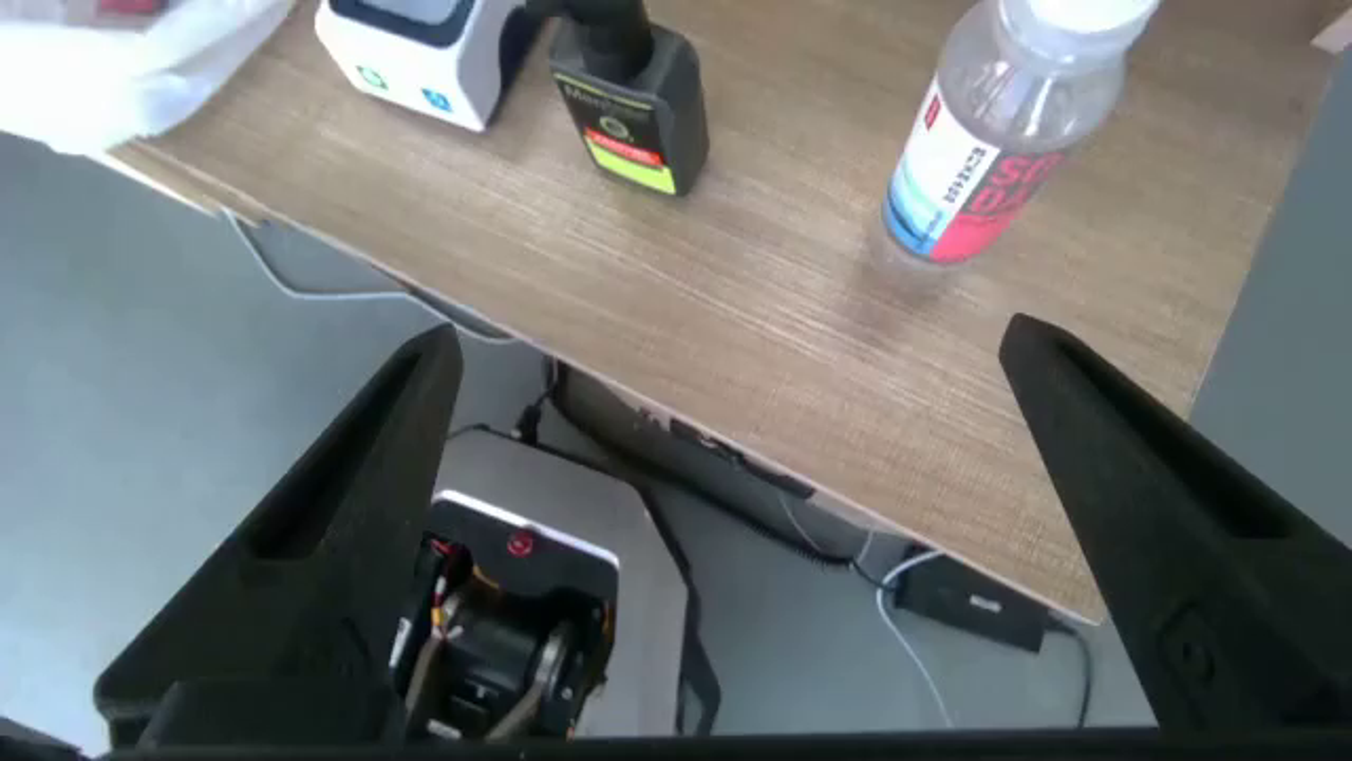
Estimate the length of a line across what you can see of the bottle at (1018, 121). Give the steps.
True span ≈ 4.9 cm
Edge pixels: (933, 85), (1071, 143)
Span in the image = sqrt((1071 - 933)^2 + (143 - 85)^2) = 150 px
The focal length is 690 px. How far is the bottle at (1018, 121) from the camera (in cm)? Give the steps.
Distance from the camera = focal length * true span / span in the image = 690 * 4.9 / 150 = 22.5 cm
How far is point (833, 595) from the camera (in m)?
1.059
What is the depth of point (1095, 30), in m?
0.189
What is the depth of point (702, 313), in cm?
40.1
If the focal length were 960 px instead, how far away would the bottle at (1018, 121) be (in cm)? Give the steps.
Distance from the camera = focal length * true span / span in the image = 960 * 4.9 / 150 = 31.4 cm
